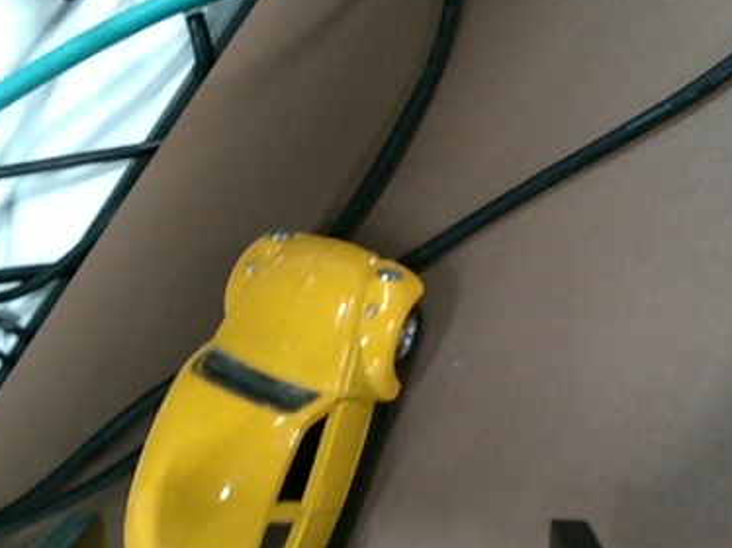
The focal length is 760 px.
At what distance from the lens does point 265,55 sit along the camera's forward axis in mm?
233

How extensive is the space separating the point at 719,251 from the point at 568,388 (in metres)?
0.05

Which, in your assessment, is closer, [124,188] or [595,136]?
[595,136]

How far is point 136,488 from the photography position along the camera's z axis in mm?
168

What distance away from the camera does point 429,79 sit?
0.21m

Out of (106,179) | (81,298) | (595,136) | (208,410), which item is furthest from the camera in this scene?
(106,179)

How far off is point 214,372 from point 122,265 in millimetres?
81

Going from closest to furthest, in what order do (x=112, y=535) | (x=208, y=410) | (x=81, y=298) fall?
(x=208, y=410) → (x=112, y=535) → (x=81, y=298)

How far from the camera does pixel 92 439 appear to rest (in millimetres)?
223

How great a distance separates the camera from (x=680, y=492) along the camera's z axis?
6.38 inches

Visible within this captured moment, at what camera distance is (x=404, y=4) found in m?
0.22

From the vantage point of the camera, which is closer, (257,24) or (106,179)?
(257,24)

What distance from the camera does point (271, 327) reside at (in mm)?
175

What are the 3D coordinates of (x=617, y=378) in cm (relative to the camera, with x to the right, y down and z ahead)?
(5.8, 2.4, 17.3)

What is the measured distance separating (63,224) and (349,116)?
0.374 feet

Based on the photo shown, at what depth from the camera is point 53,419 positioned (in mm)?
234

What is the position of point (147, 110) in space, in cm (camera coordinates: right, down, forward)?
(-7.5, -5.6, 26.1)

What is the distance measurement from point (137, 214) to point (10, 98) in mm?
56

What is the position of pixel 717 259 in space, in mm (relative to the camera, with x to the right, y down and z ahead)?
(80, -3, 170)

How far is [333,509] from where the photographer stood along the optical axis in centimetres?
17.9

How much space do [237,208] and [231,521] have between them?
0.318ft

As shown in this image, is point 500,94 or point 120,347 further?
point 120,347

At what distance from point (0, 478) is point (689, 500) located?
0.647 feet
